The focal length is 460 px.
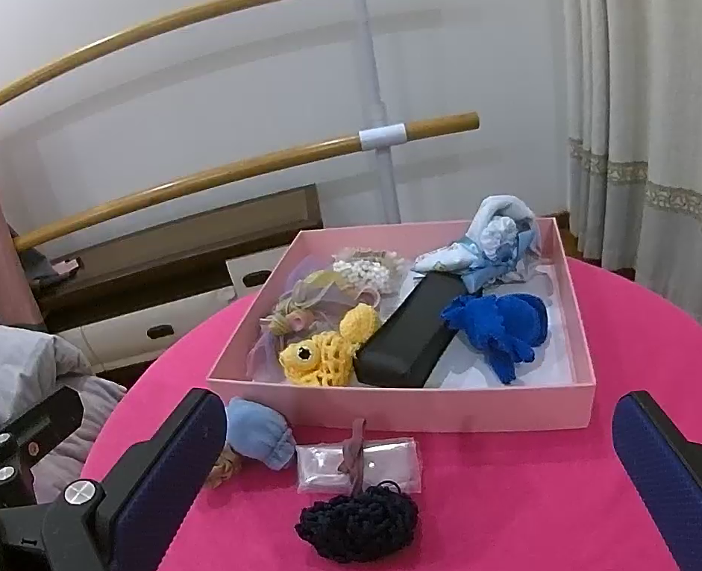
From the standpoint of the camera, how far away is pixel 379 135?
1.175 m

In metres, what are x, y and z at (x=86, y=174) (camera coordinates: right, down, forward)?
(-0.956, -0.376, 1.419)

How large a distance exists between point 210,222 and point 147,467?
4.800ft

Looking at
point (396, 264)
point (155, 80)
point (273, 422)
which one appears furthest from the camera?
point (155, 80)

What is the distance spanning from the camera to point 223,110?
4.570 feet

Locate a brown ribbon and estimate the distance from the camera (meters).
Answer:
[356,464], 0.269 meters

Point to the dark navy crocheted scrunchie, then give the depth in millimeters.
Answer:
[359,522], 236 millimeters

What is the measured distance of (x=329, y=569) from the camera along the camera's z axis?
0.239m

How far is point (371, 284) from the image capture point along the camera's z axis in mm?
426

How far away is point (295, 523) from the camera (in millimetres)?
271

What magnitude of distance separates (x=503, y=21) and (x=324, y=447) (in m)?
1.561

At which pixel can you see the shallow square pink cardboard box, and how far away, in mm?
(443, 411), 293 mm

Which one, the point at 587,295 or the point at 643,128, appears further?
the point at 643,128

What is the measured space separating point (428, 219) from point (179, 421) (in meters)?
1.715

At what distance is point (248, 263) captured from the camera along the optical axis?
1319 millimetres

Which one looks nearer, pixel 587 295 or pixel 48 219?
pixel 587 295

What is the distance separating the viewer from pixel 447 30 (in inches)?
53.20

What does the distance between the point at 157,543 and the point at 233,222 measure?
4.583 ft

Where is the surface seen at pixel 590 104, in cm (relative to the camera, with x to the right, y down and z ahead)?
(74.3, -57.2, 123.2)

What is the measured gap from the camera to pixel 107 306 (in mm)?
1351
